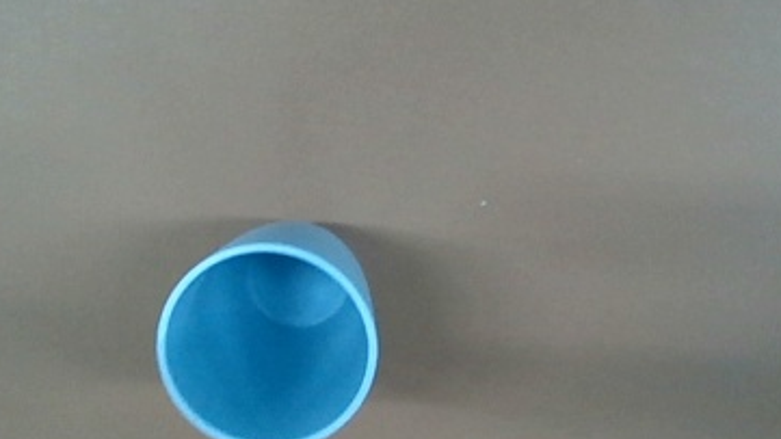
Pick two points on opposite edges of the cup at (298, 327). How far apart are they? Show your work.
Real span ≈ 8.3 cm
Endpoints: (176, 401), (367, 286)
Apparent span = √((367 - 176)² + (401 - 286)²) = 223 px
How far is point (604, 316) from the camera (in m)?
0.405
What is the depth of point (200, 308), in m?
0.340
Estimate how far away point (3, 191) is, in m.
0.398
